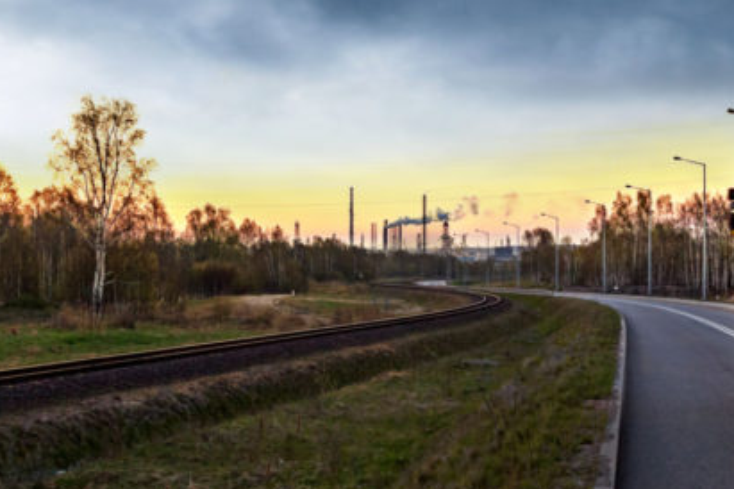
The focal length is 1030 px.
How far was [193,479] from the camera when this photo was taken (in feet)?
45.0

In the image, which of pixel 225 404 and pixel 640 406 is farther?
pixel 225 404

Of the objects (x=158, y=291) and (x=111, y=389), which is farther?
(x=158, y=291)

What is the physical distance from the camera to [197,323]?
4360 cm

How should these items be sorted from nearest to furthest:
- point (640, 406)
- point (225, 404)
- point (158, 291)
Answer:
point (640, 406) < point (225, 404) < point (158, 291)

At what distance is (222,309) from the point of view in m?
49.8

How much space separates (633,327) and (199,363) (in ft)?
54.0

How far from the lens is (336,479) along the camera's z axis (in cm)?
1339

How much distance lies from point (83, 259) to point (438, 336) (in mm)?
32210

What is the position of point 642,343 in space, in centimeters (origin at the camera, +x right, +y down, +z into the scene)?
(728, 266, 2700)

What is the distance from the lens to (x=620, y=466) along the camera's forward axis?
9.94 m

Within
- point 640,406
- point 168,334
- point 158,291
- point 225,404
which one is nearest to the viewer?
point 640,406

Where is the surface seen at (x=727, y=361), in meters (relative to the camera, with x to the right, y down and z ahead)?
(7.57, 2.51, 21.15)

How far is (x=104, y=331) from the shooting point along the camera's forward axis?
36.9m

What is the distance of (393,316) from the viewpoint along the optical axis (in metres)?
45.0

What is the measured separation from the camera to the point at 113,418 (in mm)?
16634

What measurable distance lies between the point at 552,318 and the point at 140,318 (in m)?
18.0

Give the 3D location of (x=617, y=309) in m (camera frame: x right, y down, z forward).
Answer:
(11.96, 3.18, 48.85)

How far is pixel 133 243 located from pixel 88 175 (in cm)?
577

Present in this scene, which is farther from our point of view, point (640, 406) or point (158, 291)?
point (158, 291)

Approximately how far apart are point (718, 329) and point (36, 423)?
75.8 ft

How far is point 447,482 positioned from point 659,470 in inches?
80.5

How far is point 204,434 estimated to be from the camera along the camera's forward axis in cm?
1666
